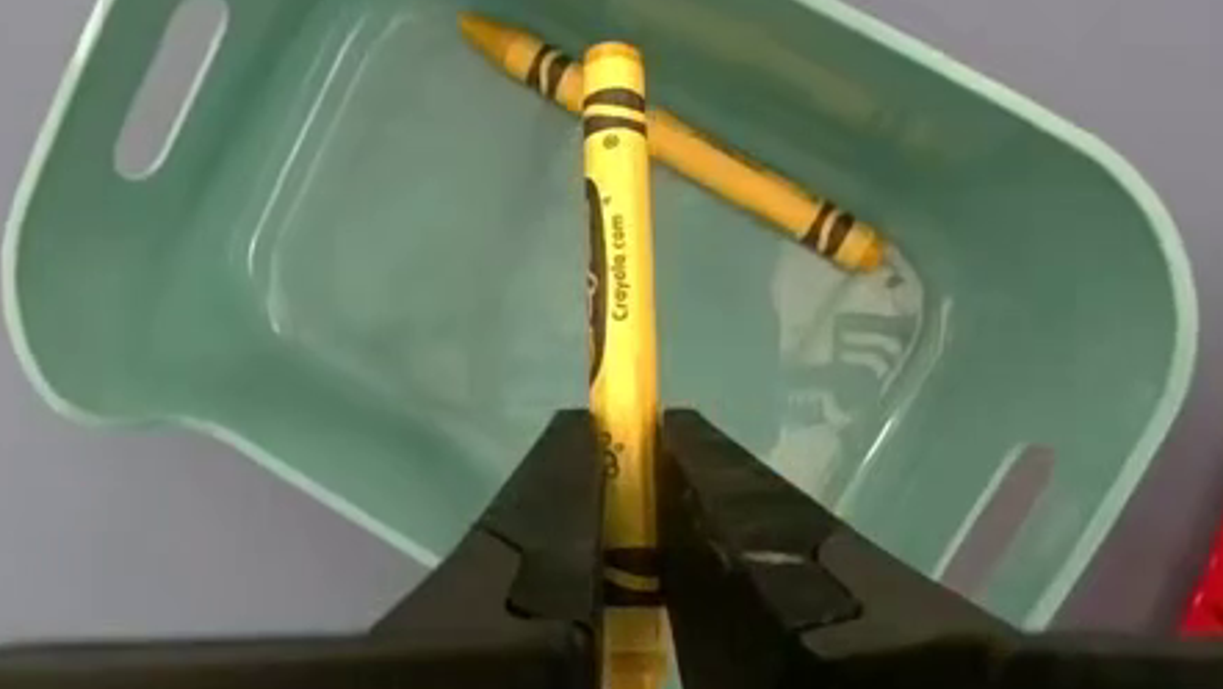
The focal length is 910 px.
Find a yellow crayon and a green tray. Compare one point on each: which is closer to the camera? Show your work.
Yellow crayon: pixel (615, 291), depth: about 10.8 cm
Green tray: pixel (103, 291), depth: about 14.8 cm
Depths: 10.8 < 14.8
Closer to the camera: yellow crayon
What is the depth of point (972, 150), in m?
0.13
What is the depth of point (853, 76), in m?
0.13
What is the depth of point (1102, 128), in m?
0.17
